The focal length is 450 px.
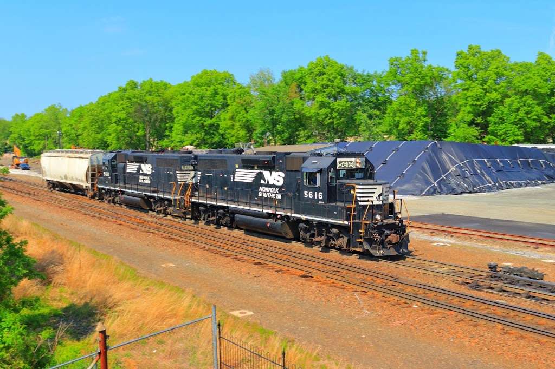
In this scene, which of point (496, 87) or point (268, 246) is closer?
point (268, 246)

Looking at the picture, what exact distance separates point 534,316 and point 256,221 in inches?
527

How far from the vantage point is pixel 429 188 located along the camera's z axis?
41.8 m

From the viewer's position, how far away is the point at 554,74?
5981cm

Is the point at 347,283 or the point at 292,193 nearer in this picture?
the point at 347,283

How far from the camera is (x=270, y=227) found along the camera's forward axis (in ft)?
71.5

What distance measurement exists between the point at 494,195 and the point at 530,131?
988 inches

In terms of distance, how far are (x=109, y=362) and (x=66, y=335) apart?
2353 mm

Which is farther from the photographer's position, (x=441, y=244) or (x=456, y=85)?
(x=456, y=85)

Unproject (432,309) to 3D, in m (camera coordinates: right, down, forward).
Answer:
(4.36, 3.52, 12.73)

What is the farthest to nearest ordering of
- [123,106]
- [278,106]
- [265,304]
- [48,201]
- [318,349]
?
[123,106] → [278,106] → [48,201] → [265,304] → [318,349]

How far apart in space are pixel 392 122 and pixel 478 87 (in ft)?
39.1

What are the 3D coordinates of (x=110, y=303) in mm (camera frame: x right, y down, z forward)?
(-4834, 3466, 13141)

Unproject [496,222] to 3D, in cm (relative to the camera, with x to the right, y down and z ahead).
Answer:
(1313, 229, 2714)

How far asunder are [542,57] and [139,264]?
65975 millimetres

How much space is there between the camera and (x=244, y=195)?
78.5 feet

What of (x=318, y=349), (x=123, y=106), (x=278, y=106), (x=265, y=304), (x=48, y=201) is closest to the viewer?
(x=318, y=349)

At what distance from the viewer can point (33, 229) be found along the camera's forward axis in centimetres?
2317

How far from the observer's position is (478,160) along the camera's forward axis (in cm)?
4709

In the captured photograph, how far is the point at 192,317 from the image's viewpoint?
11664 mm

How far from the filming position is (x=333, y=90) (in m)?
57.2

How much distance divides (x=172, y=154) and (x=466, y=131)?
41.8 meters

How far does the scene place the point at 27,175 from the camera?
70875 millimetres
